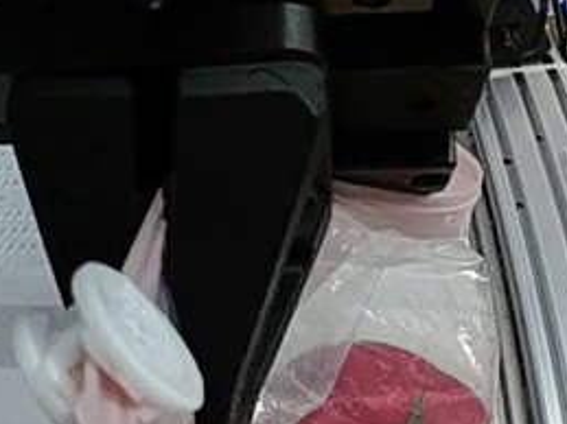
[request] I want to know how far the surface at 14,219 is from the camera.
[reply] 55.1 cm
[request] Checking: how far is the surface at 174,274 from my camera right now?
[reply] 10.0 cm
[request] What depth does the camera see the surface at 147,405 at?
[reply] 8.7 cm
